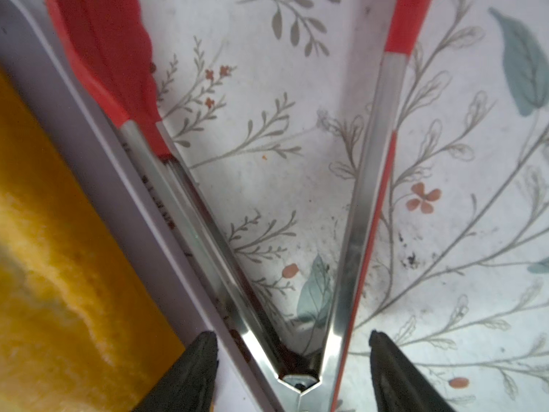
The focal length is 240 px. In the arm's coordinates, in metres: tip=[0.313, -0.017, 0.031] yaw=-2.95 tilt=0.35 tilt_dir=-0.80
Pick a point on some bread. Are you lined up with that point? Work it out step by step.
Bread: pixel (65, 342)
Where the gripper would land: (300, 314)
Offset right in the image ≈ -0.068 m
Offset up in the image ≈ 0.012 m (measured parallel to the ground, though from here the point appears below the landing spot)
Image right, in the arm's axes = (cos(yaw), sin(yaw)) = (cos(-2.95), sin(-2.95)) = (-0.982, -0.190)
Image up, in the arm's axes = (-sin(yaw), cos(yaw)) = (0.190, -0.982)
Move = offset right × image right + offset up × image up = -0.068 × (-0.982, -0.190) + 0.012 × (0.190, -0.982) = (0.069, 0.001) m
Target = tip + move = (0.313, -0.017) + (0.069, 0.001) = (0.382, -0.016) m
Distance to move = √(0.069² + 0.001²) = 0.069 m
Lined up (within 0.02 m)? 0.069 ≥ 0.02, so no
